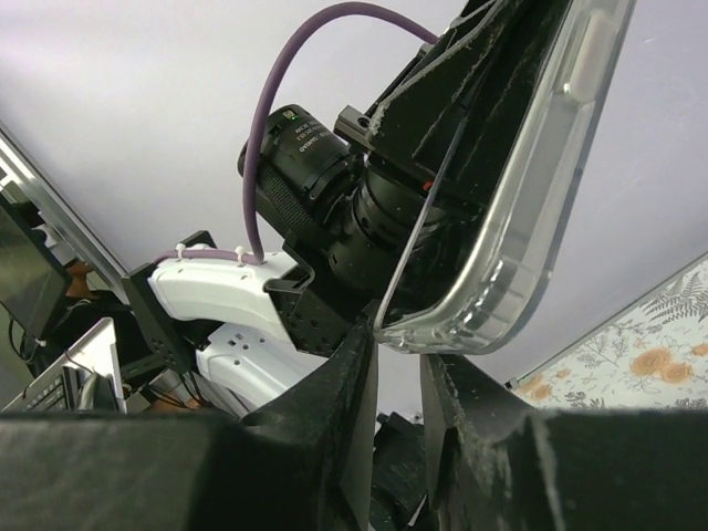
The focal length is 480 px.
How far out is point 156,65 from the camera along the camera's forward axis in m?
0.712

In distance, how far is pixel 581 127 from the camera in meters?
0.082

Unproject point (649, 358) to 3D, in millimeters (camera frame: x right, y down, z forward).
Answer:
(334, 106, 506)

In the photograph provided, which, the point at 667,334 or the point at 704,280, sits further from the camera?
the point at 704,280

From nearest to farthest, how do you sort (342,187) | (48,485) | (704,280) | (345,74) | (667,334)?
1. (48,485)
2. (342,187)
3. (667,334)
4. (704,280)
5. (345,74)

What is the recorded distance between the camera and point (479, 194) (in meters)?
0.154

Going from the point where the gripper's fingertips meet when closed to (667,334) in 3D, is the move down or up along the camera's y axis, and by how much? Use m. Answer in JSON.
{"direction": "down", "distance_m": 0.060}

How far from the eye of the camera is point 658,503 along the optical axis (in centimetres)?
2.8

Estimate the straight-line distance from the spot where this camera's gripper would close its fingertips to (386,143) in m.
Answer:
0.071

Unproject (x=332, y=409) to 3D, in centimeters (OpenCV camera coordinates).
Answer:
(-0.3, 2.4, 8.0)

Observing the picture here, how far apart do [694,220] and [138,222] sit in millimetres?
848

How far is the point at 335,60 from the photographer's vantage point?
0.687 meters

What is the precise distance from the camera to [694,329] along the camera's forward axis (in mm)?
495

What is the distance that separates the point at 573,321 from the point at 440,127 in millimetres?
661

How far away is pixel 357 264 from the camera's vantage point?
0.270 meters

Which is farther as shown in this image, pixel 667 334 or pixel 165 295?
pixel 667 334

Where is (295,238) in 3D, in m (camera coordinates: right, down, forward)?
(-0.034, -0.016, 0.294)

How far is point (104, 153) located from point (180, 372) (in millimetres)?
414

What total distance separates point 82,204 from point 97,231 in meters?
0.046

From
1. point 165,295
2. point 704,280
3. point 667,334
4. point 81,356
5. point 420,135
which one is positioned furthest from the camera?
point 81,356

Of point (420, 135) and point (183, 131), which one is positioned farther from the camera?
point (183, 131)

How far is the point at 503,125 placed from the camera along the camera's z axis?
0.479 ft

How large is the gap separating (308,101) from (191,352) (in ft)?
1.301

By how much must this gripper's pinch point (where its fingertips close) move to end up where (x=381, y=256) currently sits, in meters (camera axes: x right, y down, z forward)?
(0.000, -0.025, 0.107)

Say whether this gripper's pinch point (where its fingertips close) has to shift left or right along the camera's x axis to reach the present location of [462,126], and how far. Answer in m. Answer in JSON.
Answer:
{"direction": "right", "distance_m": 0.022}

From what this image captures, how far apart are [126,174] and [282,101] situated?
25.9cm

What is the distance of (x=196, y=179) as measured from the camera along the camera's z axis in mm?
739
